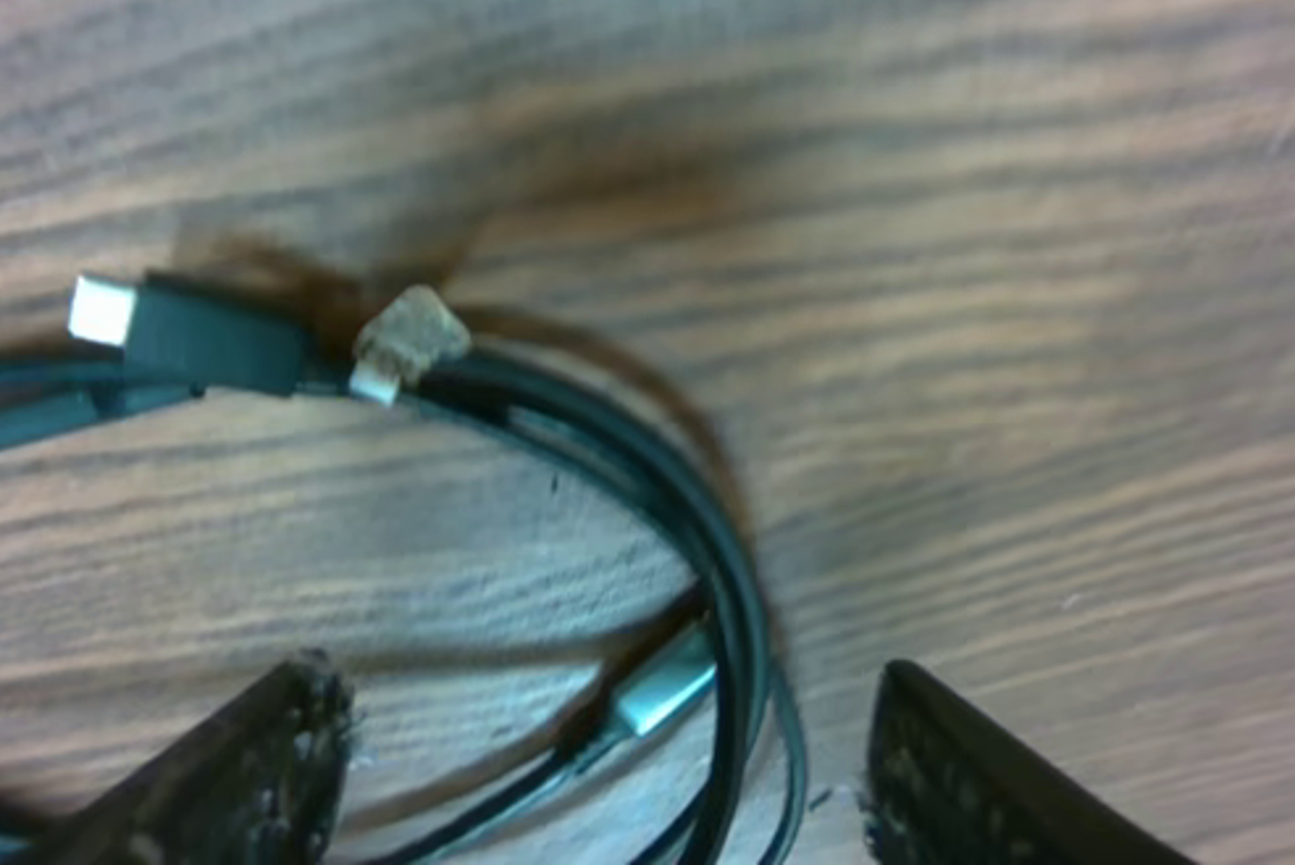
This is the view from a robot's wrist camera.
[request] How wide does the hand have to open to take the black USB plug at (214, 340)?
[reply] 1.2 cm.
